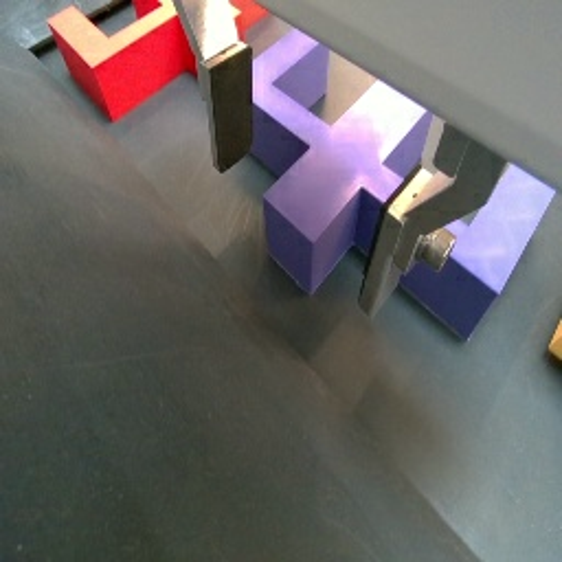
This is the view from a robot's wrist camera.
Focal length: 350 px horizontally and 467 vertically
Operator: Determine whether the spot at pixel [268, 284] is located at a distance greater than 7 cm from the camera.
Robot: Yep.
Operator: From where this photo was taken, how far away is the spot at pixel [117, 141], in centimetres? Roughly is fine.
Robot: 22 cm.
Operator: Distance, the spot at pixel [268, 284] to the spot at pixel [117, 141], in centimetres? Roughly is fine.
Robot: 13 cm.
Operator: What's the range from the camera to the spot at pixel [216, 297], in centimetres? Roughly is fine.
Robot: 13 cm.
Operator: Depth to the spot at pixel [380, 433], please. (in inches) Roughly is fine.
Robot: 5 in.
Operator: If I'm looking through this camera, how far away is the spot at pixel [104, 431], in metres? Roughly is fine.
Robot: 0.07 m.
